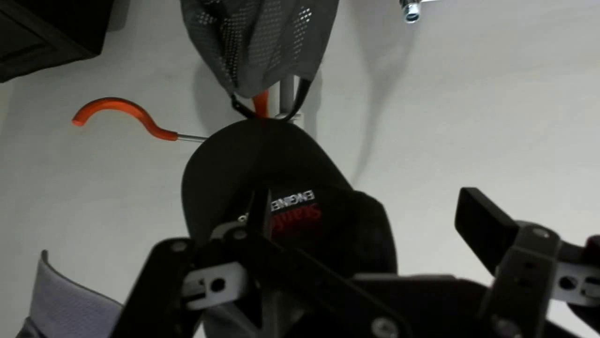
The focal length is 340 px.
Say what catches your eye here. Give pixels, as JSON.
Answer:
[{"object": "mesh cap", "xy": [281, 38]}]

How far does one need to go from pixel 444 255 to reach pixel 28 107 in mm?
1487

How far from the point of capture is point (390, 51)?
760 millimetres

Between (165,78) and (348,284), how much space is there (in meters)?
1.08

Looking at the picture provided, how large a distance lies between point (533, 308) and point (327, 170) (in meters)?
0.26

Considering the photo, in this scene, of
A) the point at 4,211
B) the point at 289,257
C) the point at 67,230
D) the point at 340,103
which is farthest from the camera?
the point at 4,211

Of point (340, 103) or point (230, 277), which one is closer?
point (230, 277)

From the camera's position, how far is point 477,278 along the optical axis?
58.8cm

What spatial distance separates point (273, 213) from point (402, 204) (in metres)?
0.44

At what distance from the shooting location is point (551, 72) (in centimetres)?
62.8

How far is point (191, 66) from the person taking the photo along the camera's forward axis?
999 millimetres

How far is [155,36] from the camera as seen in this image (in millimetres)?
1097

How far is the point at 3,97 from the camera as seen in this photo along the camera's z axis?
1335mm

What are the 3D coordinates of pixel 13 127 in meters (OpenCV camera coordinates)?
(-1.076, -0.157, 1.284)

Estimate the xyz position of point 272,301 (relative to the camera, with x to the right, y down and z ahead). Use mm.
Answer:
(-8, 37, 98)

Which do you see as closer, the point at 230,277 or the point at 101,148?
the point at 230,277

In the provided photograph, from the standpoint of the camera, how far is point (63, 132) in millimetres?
1160

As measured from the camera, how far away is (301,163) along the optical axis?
324 mm
